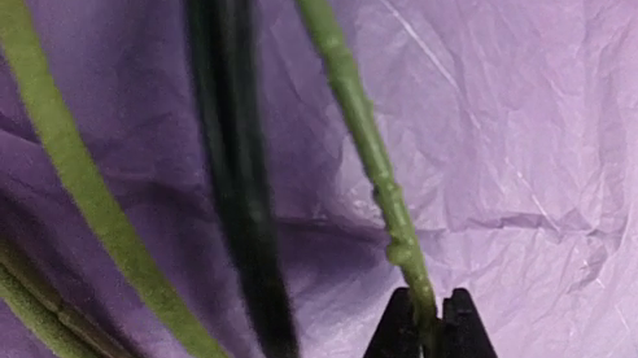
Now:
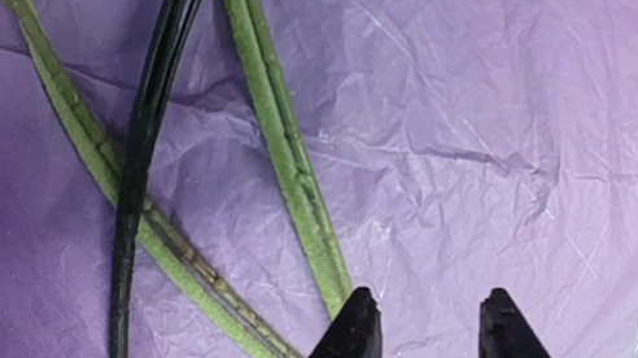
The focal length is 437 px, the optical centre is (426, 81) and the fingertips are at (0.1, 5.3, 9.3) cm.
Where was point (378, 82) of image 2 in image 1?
[408, 128]
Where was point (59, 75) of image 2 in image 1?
out of view
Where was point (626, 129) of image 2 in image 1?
out of view
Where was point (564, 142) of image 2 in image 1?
[636, 197]
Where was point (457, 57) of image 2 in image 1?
[518, 83]
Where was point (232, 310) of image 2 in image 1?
out of view
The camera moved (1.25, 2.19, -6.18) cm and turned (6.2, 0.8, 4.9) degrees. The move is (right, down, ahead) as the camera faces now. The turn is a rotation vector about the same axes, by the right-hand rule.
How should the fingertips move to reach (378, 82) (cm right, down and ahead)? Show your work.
Same point in image 1: (408, 128)
Lens distortion: small
Without the rotation = (408, 128) rotated by (-6.2, -0.8, -4.9) degrees = (408, 178)
Disparity in y = 178 − 82 = 96 px
Pixels from centre = 178 − 81 = 97 px
Depth = (focal length × move down − pixels from centre × move ahead) ÷ disparity = (437 × 2.19 − 97 × (-6.18)) ÷ 96 = (957.03 − (-599.46)) ÷ 96 = 1556.49 ÷ 96 = 16.2 cm
Right of the camera = (x − centre x) × depth ÷ focal length = (378 − 426) × 16.2 ÷ 437 = -1.8 cm
Down from the camera = (y − centre y) × depth ÷ focal length = (82 − 81) × 16.2 ÷ 437 = 0.0 cm
From the fingertips = (right, down, depth) − fingertips = (-1.8, 0.0, 16.2) − (0.1, 5.3, 9.3) = (-1.9, -5.3, 6.9) cm
Would closing now pinch that exact spot? no
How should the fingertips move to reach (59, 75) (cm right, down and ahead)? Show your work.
Same point in image 1: out of view, so can't triangulate
Depth by eye ≈ 10.4 cm
Right of the camera ≈ -11.6 cm
Down from the camera ≈ -0.2 cm
From the fingertips = (right, down, depth) − fingertips = (-11.6, -0.2, 10.4) − (0.1, 5.3, 9.3) = (-11.7, -5.5, 1.1) cm
Would closing now pinch that exact spot? no
